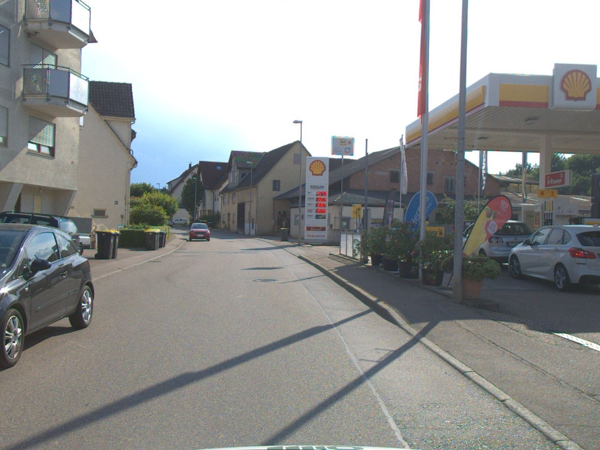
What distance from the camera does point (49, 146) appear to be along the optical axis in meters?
24.7

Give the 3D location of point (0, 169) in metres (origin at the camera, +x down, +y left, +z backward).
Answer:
(-1.90, 10.78, -21.50)

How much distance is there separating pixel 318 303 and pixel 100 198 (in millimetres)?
29033

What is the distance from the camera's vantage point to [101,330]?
28.5 feet

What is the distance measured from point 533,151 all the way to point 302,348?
21.9m

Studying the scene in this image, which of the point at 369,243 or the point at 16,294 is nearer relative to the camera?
the point at 16,294

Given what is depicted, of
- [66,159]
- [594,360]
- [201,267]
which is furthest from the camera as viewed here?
[66,159]

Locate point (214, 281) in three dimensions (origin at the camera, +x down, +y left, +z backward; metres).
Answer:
(1.44, 2.29, -16.14)

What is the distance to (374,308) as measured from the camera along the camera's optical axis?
11205 millimetres

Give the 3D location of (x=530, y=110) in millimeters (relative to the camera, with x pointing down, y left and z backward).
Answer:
(-3295, -6989, -18544)

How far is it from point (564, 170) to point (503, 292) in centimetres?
825

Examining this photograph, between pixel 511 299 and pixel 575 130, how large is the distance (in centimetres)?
1145

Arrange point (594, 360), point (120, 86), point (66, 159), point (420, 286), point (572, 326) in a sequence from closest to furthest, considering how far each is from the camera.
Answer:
point (594, 360), point (572, 326), point (420, 286), point (66, 159), point (120, 86)

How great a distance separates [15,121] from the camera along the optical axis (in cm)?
2238

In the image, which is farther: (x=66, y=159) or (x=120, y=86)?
(x=120, y=86)

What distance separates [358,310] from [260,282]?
5.19 m

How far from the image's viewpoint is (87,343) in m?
7.80

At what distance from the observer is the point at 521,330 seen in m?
8.70

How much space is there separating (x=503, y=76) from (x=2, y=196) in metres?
18.0

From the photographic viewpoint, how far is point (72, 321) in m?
8.71

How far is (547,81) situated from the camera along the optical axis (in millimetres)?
17158

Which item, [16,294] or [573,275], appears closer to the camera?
[16,294]

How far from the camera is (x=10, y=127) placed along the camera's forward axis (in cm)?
2204
